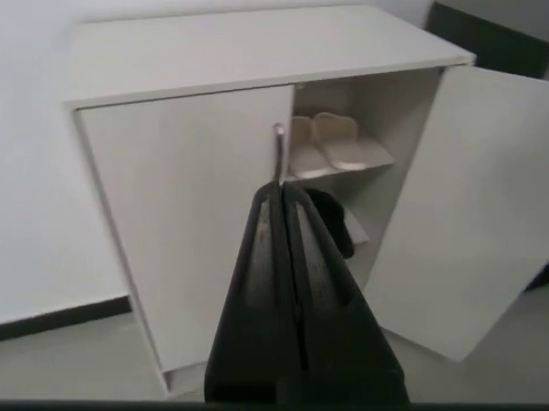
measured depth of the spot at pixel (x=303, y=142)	72.0 cm.
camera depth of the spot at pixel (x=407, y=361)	109.7 cm.
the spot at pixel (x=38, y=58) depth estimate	57.7 cm.
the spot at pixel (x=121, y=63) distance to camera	46.8 cm.
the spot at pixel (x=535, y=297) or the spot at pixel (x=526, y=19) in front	The spot at pixel (x=526, y=19).
